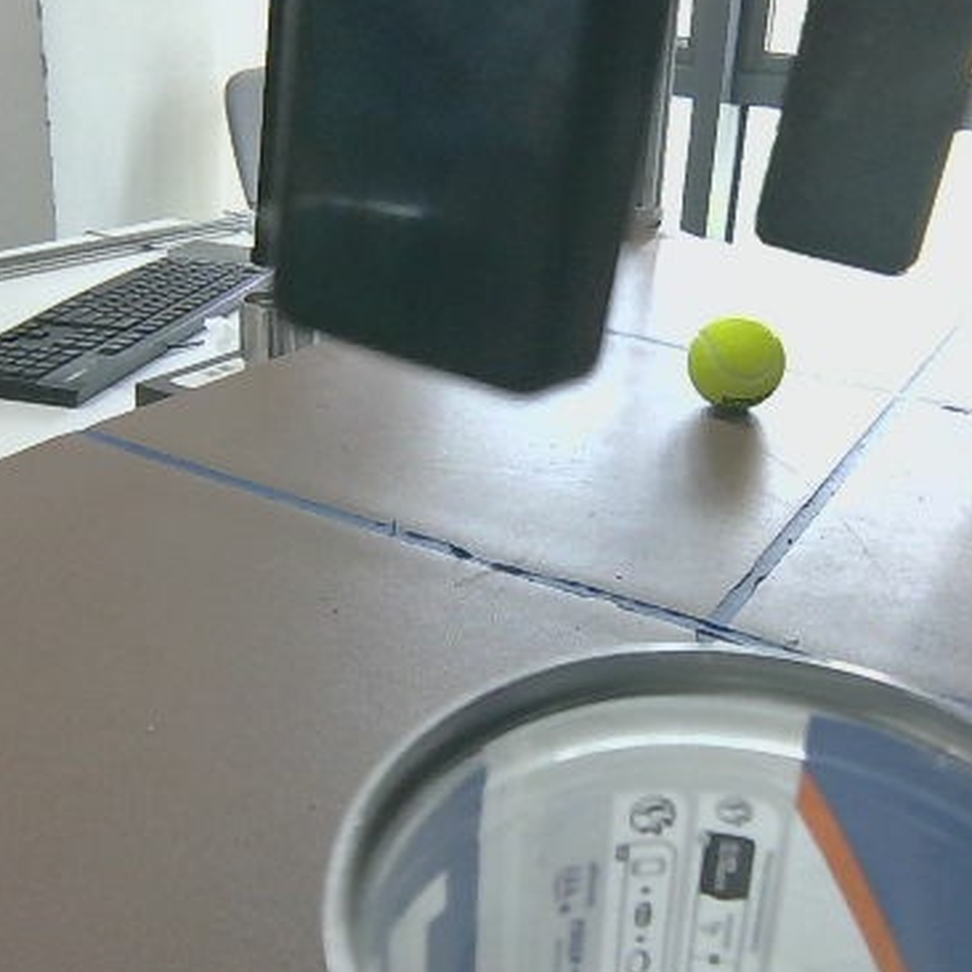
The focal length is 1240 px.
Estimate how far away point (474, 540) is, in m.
0.638
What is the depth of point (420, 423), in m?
0.785
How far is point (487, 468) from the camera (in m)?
0.725
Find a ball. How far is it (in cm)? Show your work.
Pixel: (734, 351)
Edges: (689, 362), (784, 362)
Size in pixels = 784 − 689 = 95 px
Real size ≈ 6.4 cm
Depth = focal length × real size / size in pixels = 1240 × 6.4 / 95 = 83.5 cm
